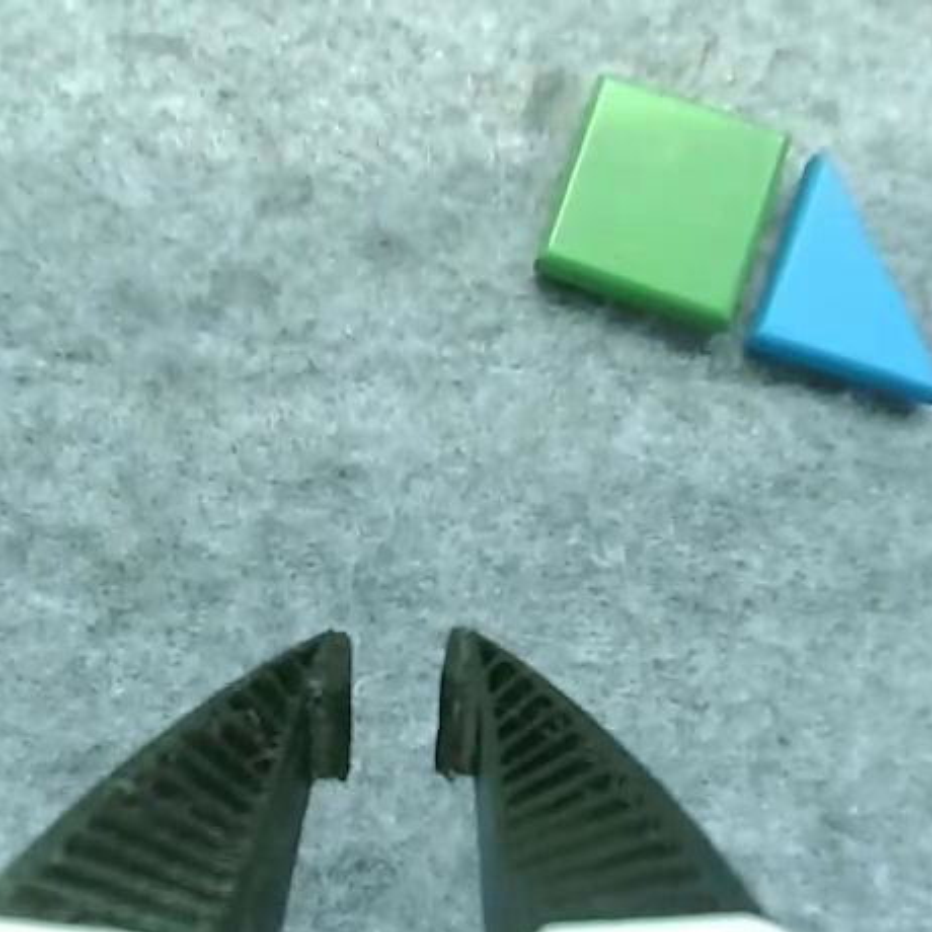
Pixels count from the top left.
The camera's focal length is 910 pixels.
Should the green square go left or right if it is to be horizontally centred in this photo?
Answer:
left
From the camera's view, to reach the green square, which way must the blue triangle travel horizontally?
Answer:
left
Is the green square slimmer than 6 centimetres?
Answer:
Yes.
